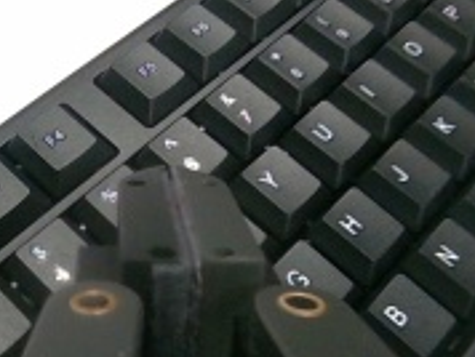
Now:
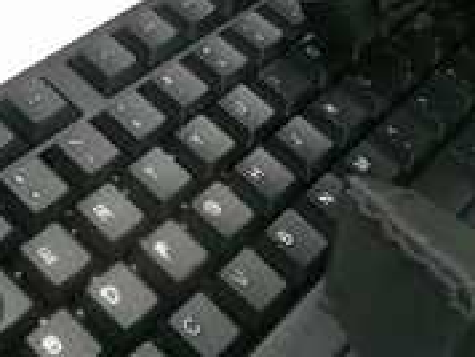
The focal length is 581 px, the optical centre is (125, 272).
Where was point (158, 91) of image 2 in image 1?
[215, 116]
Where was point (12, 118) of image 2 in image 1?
[27, 165]
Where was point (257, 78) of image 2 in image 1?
[343, 90]
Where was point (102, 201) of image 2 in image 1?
hidden
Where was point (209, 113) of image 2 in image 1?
[283, 142]
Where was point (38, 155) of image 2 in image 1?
[62, 216]
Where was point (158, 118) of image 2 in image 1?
[218, 154]
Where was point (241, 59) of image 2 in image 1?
[321, 65]
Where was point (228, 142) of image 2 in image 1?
[311, 183]
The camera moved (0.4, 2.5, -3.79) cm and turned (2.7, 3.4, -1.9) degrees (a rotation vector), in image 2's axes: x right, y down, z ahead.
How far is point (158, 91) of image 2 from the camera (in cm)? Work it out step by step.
Match in image 1: (215, 116)
Lens distortion: small
With the camera's turn undone = (215, 116) rotated by (-2.7, -3.4, 1.9) degrees = (184, 149)
Shift in y = 149 − 91 = 58 px
Pixels from centre = 149 − 272 = -123 px
Depth = (focal length × move down − pixels from centre × move ahead) / shift = (581 × 2.5 − (-123) × (-3.79)) / 58 = (1452.5 − 466.17) / 58 = 986.33 / 58 = 17.0 cm
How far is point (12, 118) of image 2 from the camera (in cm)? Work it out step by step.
Match in image 1: (27, 165)
Lens distortion: small
With the camera's turn undone = (27, 165) rotated by (-2.7, -3.4, 1.9) degrees = (-5, 188)
Shift in y = 188 − 118 = 70 px
Pixels from centre = 188 − 272 = -84 px
Depth = (focal length × move down − pixels from centre × move ahead) / shift = (581 × 2.5 − (-84) × (-3.79)) / 70 = (1452.5 − 318.36) / 70 = 1134.14 / 70 = 16.2 cm
